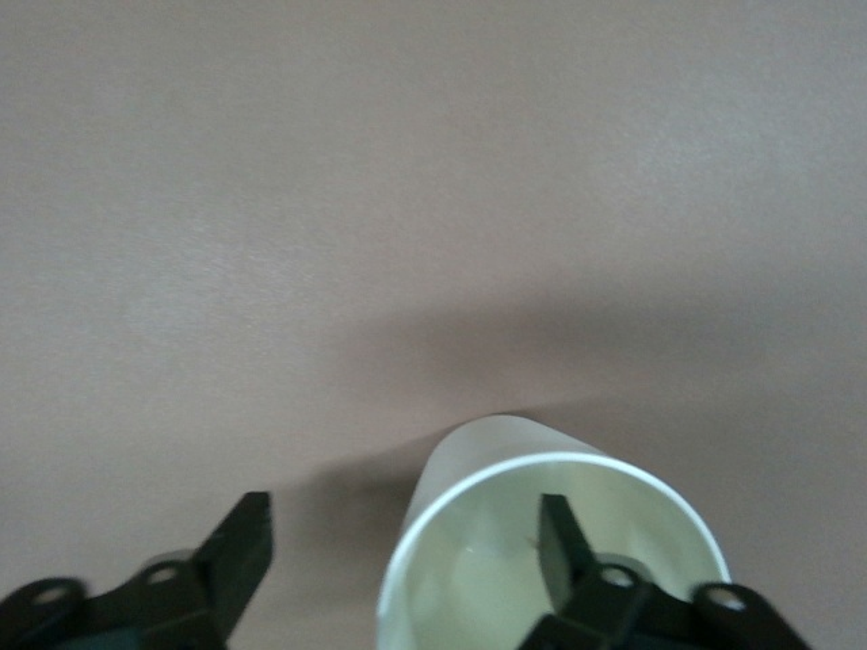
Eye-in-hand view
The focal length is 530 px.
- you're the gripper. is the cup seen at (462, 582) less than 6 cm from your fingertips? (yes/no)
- yes
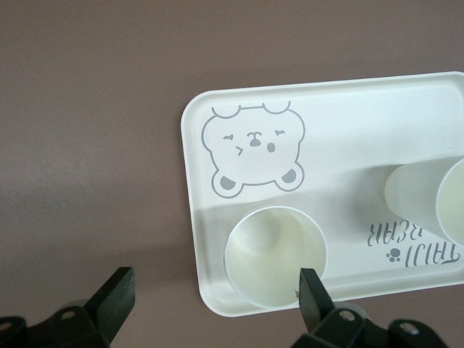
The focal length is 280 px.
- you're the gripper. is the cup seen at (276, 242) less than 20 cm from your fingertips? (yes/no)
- yes
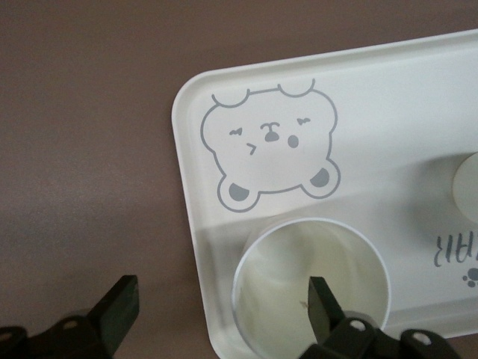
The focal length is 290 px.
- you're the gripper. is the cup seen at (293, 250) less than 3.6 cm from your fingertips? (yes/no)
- no
